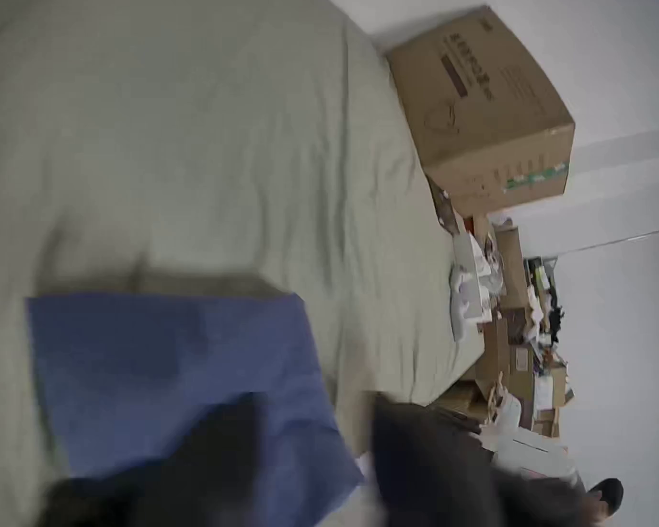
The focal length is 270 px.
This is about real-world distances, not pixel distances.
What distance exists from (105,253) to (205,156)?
125 mm

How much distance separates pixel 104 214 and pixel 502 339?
1595 millimetres

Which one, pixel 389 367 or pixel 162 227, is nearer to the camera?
pixel 162 227

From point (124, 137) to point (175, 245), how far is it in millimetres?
103

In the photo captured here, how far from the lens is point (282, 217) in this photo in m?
0.278

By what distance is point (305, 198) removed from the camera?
1.022 feet

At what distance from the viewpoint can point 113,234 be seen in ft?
0.494

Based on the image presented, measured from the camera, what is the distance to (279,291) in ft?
0.837

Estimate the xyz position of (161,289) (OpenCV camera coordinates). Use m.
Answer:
(-0.121, 0.017, 0.171)

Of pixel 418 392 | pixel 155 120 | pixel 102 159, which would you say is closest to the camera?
pixel 102 159

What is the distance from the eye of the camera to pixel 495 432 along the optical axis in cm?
22.5

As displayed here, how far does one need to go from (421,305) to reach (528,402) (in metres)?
1.343

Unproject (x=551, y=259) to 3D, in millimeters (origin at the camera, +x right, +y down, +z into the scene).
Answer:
(2231, -81, 2162)

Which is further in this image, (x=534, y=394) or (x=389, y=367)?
(x=534, y=394)

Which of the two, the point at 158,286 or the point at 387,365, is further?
the point at 387,365

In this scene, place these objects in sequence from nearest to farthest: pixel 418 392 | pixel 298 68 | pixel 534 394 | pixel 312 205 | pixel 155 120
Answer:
pixel 155 120, pixel 312 205, pixel 298 68, pixel 418 392, pixel 534 394

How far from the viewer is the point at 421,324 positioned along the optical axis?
49.8 cm

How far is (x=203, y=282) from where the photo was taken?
7.83 inches

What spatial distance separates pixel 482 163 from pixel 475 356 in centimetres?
63.7

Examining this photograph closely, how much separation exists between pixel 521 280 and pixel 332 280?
1.660 metres

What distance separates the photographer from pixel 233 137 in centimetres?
25.0

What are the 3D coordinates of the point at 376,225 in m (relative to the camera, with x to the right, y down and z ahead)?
(0.075, -0.061, 0.433)

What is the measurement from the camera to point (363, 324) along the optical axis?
34.8cm
